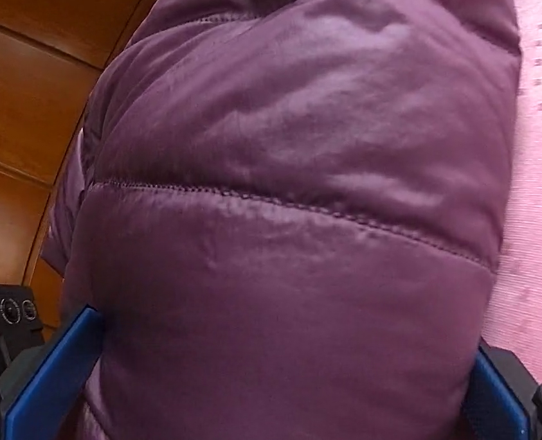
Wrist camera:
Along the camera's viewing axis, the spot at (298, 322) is 7.8cm out.
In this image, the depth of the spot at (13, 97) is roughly 112.0cm.
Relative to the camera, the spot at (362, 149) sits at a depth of 7.8cm.
